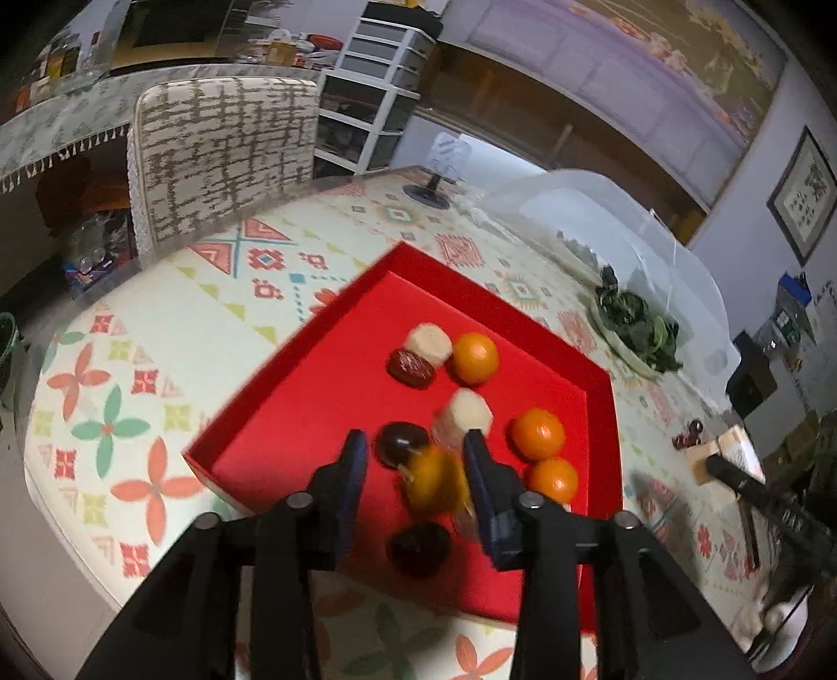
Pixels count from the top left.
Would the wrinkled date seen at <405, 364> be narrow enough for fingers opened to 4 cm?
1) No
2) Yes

2)

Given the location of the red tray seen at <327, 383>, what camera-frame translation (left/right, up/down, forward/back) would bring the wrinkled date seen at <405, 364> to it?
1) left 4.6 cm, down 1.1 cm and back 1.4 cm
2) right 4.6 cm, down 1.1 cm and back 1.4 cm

1)

